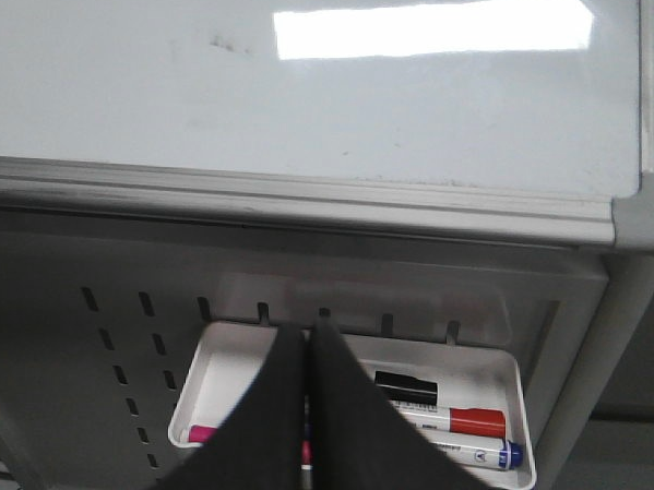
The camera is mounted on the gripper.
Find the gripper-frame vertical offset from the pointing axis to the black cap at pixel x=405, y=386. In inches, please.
The gripper's vertical error to the black cap at pixel x=405, y=386, expressed in its own frame, is 5.7 in down.

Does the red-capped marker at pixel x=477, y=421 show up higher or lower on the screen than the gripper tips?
The red-capped marker at pixel x=477, y=421 is lower in the image.

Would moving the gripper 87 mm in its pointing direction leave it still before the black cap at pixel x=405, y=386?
yes

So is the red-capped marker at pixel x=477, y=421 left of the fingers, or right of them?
For the red-capped marker at pixel x=477, y=421, it's right.

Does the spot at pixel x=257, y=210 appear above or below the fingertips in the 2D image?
The spot at pixel x=257, y=210 appears above the fingertips in the 2D image.

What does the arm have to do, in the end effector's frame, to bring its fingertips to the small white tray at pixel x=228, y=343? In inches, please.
Using the gripper's own axes, the move from the fingertips to the small white tray at pixel x=228, y=343 is 2.0 in to the left, 5.2 in down and 8.0 in forward.

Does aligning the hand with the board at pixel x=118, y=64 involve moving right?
no

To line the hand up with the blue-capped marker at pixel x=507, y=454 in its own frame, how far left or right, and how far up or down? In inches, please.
Go 4.4 in to the right and 6.3 in down.

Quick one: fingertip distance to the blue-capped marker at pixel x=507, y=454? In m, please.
It measures 0.240 m.

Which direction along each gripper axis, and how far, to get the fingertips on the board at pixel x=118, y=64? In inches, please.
In the end effector's own frame, reaching the board at pixel x=118, y=64 takes a move of 3.4 in to the left, 1.9 in up and 6.3 in forward.

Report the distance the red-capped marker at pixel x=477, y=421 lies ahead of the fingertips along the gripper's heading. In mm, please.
About 154 mm.

